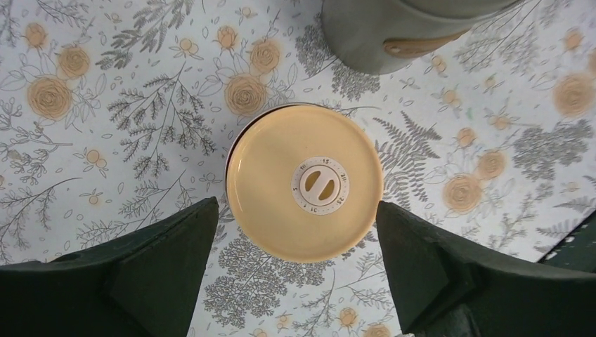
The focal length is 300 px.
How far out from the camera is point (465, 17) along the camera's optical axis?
14.6 cm

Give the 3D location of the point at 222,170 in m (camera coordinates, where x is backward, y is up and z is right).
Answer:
(-0.293, 0.001, -0.075)

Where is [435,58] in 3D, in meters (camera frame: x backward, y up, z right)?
(-0.290, 0.109, 0.131)

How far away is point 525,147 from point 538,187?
0.045m

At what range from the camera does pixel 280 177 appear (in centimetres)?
22.5

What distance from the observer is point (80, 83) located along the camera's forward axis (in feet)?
0.915

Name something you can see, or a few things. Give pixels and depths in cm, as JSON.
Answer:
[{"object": "cream lid", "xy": [303, 182], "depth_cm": 22.3}]

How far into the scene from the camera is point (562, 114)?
30.1 centimetres

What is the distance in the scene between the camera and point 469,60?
0.291m

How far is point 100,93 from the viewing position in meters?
0.280

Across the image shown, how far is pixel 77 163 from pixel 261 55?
20.4 centimetres

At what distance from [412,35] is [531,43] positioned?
201 mm

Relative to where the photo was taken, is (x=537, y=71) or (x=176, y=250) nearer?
(x=176, y=250)

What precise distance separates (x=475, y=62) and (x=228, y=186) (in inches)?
10.31

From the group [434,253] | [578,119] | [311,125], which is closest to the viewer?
[434,253]

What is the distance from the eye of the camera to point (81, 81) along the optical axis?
27.9cm

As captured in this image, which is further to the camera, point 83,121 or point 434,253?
point 83,121

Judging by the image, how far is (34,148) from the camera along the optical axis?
28.3cm
